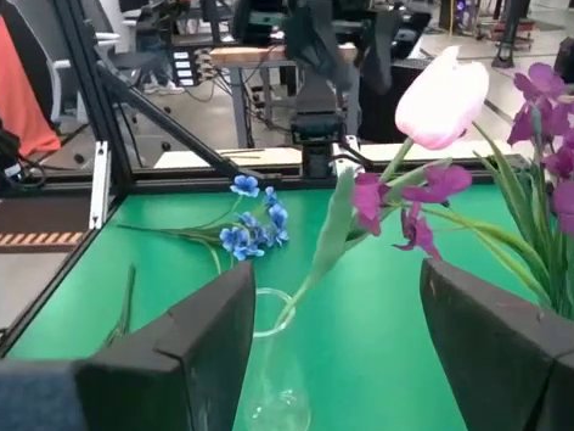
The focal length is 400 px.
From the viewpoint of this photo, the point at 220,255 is 0.56m away.
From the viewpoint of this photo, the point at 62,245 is 0.63m away.
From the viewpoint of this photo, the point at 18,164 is 0.78m away.
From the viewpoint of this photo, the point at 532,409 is 0.06m away.
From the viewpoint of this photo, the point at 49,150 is 3.28m away.
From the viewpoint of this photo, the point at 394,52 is 0.35m away.
